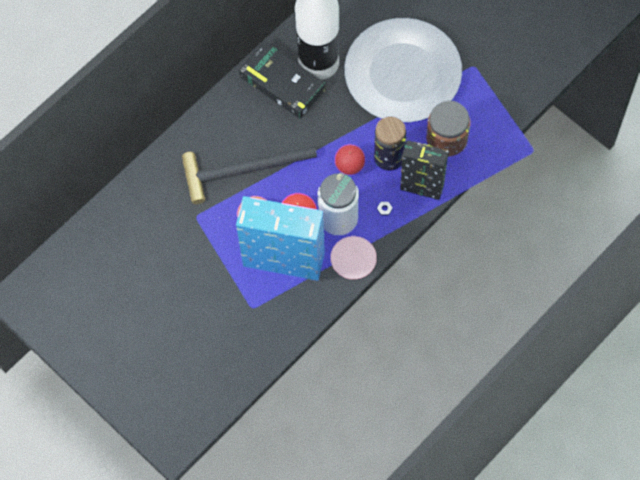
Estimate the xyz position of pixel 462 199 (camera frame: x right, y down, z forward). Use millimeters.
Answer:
(374, -106, 4300)

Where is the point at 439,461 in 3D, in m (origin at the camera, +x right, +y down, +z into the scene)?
(0.243, 0.451, 3.339)

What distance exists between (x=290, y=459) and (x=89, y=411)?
20.43 inches

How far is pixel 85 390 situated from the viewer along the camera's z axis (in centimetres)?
329.8

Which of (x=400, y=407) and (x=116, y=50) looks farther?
(x=400, y=407)

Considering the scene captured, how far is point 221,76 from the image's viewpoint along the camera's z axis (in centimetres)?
392.5

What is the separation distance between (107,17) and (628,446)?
5.968 feet

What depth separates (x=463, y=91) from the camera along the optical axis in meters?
3.537

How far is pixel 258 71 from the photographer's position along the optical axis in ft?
11.563

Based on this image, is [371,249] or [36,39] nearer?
[371,249]

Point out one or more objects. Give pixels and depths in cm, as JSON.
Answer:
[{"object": "box", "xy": [282, 80], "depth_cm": 351.5}]

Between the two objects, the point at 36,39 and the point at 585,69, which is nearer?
the point at 585,69

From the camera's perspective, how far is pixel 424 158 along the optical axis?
3288 millimetres

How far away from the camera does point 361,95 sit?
138.63 inches

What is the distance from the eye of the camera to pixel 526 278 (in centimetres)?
421.4

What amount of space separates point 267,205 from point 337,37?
1.485 ft

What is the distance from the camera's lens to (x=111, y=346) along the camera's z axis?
333.2cm

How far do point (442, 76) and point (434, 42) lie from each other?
83mm
